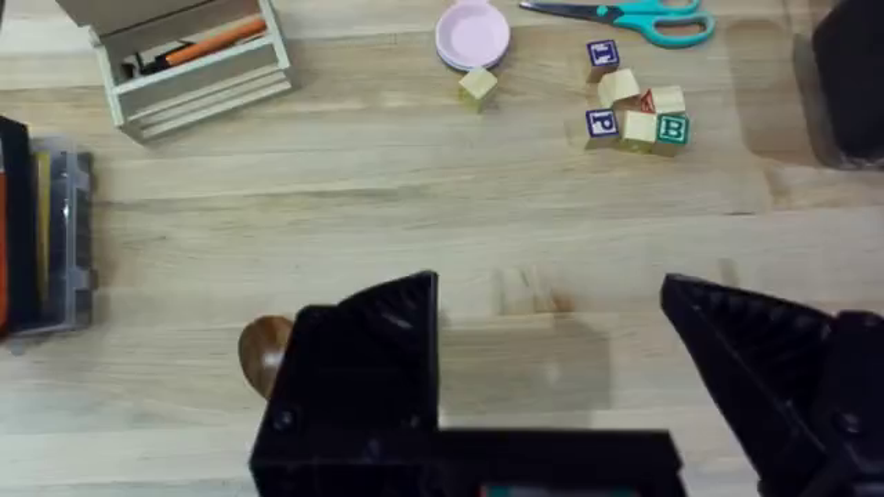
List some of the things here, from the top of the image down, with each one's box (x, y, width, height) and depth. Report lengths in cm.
1. pink round dish: [435, 0, 75, 70]; 55.6 cm
2. wooden box: [57, 0, 236, 142]; 54.4 cm
3. black container: [812, 0, 72, 164]; 46.0 cm
4. orange marker: [166, 18, 101, 48]; 55.5 cm
5. wooden letter block: [584, 40, 36, 43]; 51.6 cm
6. wooden letter block: [459, 68, 38, 44]; 51.5 cm
7. wooden letter block: [598, 69, 43, 40]; 50.9 cm
8. wooden letter block: [641, 86, 45, 30]; 50.4 cm
9. wooden letter block: [568, 109, 52, 40]; 49.9 cm
10. wooden letter block: [619, 110, 38, 43]; 49.8 cm
11. wooden letter block: [652, 115, 39, 42]; 49.5 cm
12. clear plastic case: [10, 137, 87, 200]; 48.3 cm
13. brown wooden spoon: [239, 316, 54, 83]; 47.2 cm

